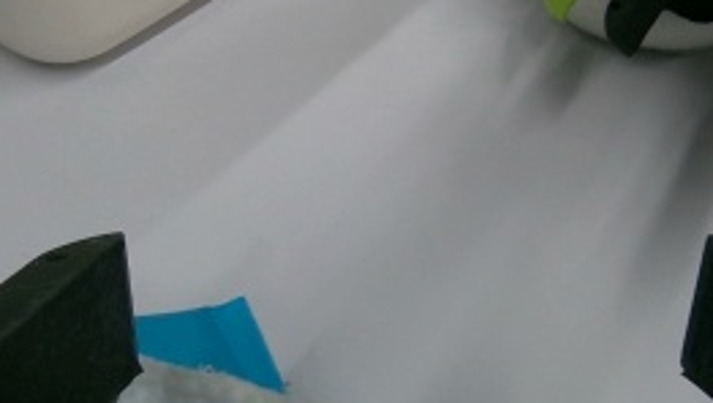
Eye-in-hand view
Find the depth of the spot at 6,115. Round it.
The depth of the spot at 6,115 is 25 centimetres.
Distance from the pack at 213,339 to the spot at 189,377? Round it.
The straight-line distance between the spot at 189,377 and the pack at 213,339 is 7 centimetres.
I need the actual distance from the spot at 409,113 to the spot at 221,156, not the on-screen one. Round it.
The spot at 409,113 and the spot at 221,156 are 9 centimetres apart.
